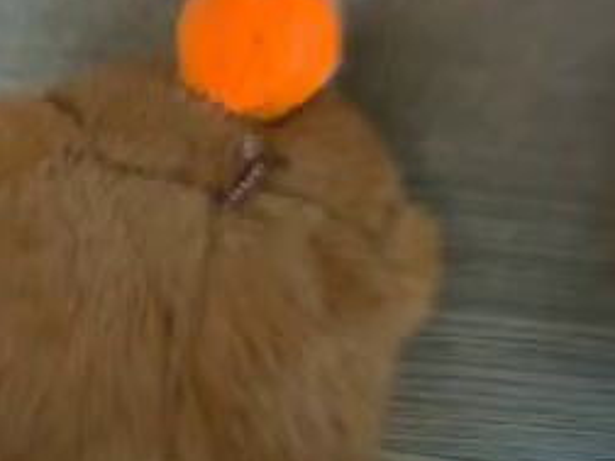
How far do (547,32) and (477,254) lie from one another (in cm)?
4.3

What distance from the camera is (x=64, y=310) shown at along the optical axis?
9.2cm

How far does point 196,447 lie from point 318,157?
0.138ft

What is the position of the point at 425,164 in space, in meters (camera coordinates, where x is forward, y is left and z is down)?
(0.163, -0.022, -0.012)

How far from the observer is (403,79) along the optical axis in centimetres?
15.7

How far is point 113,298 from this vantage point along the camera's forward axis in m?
0.09

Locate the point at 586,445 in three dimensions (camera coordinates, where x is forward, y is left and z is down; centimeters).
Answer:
(19.0, -6.2, 4.9)

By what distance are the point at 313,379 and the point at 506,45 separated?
86 mm

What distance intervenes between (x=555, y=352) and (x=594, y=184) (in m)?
0.04

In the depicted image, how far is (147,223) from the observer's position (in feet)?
0.32

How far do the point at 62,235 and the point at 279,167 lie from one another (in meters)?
0.03

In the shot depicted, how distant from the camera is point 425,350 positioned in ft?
0.58

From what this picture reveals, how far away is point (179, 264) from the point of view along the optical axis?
0.314ft

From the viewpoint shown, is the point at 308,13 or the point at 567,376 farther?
the point at 567,376

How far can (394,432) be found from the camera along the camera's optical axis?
182 millimetres

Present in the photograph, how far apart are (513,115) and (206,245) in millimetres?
85

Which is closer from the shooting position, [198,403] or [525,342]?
[198,403]

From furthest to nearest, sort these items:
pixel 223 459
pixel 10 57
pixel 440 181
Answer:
pixel 440 181
pixel 10 57
pixel 223 459

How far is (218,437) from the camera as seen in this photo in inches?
3.62

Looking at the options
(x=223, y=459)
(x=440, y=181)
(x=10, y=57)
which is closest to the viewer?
(x=223, y=459)

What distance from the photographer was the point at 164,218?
9.8 centimetres

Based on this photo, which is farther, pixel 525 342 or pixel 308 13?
pixel 525 342

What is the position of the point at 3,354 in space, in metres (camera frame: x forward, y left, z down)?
(0.091, 0.037, 0.015)
